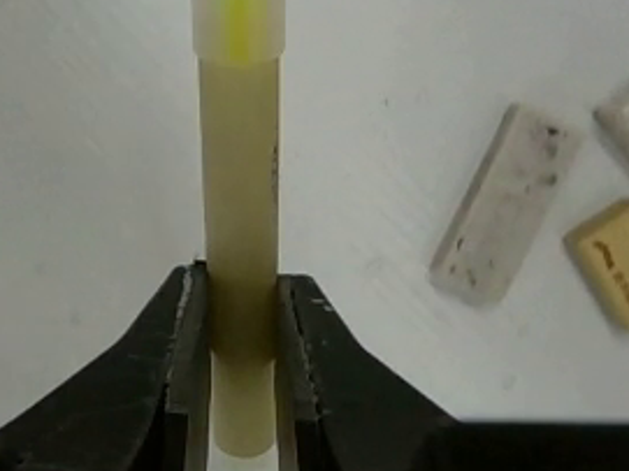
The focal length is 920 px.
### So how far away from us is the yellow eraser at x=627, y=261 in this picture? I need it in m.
That's 0.253 m.

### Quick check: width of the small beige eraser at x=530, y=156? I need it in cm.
About 2.2 cm.

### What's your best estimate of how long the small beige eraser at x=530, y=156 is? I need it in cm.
About 5.6 cm, I think.

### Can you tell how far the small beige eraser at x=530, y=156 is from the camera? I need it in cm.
25.2 cm from the camera.

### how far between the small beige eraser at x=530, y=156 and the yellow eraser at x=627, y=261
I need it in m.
That's roughly 0.040 m.

